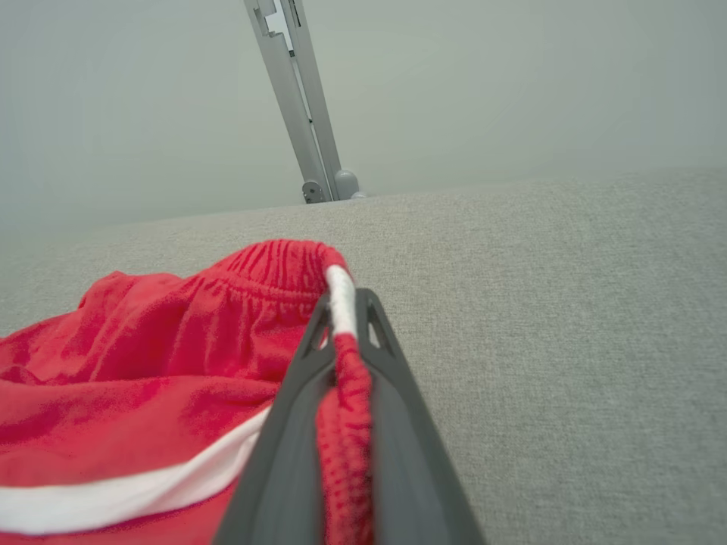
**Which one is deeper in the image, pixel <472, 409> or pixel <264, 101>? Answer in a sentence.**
Comparing pixel <472, 409> and pixel <264, 101>, the more distant object is pixel <264, 101>.

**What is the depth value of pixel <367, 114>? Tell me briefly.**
The camera depth at pixel <367, 114> is 23.0 inches.

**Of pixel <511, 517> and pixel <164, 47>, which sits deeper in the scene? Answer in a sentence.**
From the camera's viewpoint, the farther of pixel <511, 517> and pixel <164, 47> is pixel <164, 47>.

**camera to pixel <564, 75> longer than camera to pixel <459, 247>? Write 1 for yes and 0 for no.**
1

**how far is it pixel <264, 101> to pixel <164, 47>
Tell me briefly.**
Going straight from pixel <264, 101> to pixel <164, 47> covers 6.5 inches.

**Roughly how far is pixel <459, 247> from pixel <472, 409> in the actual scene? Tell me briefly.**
Pixel <459, 247> and pixel <472, 409> are 4.8 inches apart.

